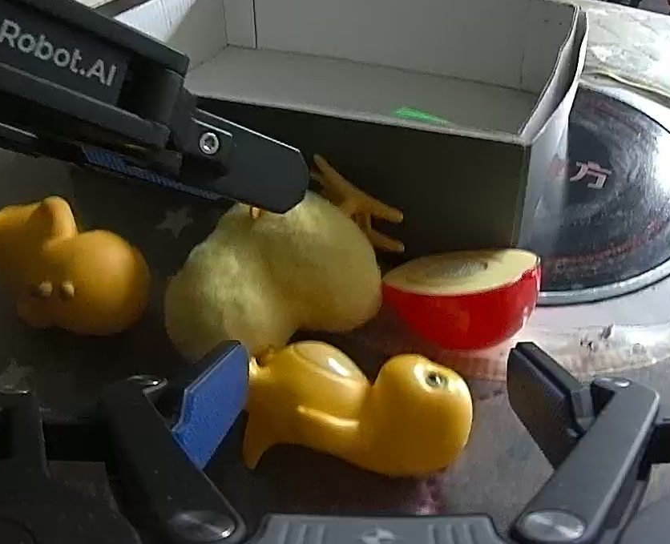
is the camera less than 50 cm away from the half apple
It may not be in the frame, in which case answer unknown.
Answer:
Yes.
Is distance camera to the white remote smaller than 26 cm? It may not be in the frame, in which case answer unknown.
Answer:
unknown
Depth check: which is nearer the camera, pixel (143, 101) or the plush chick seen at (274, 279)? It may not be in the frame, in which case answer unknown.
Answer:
Pixel (143, 101).
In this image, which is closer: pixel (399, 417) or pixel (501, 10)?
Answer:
Pixel (399, 417).
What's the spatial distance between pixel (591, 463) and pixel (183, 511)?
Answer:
5.0 cm.
